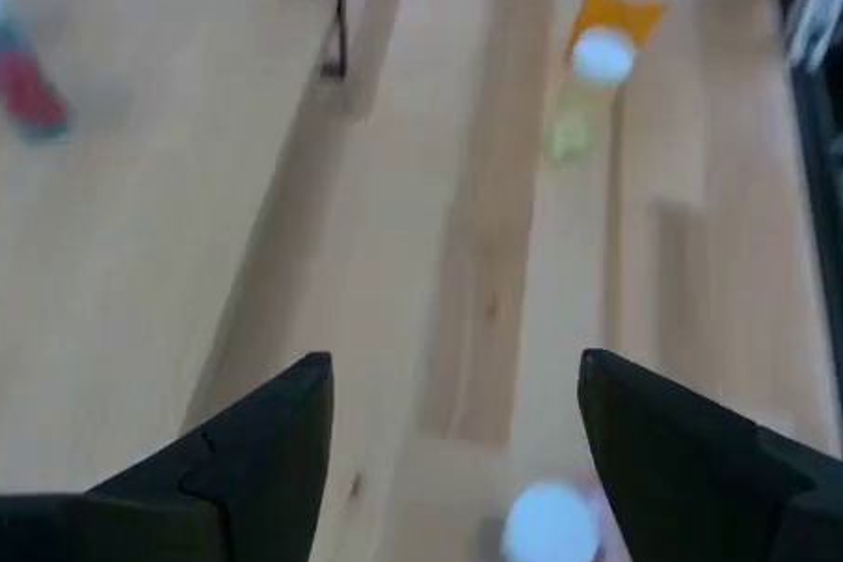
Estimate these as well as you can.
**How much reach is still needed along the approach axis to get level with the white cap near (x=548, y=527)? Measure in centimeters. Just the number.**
4.0

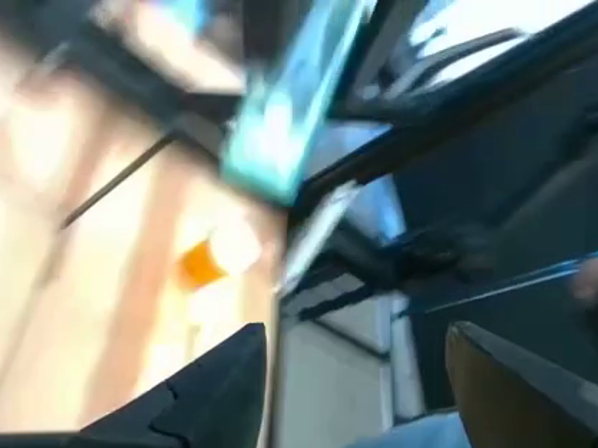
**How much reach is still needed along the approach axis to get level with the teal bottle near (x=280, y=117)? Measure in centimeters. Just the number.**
2.9

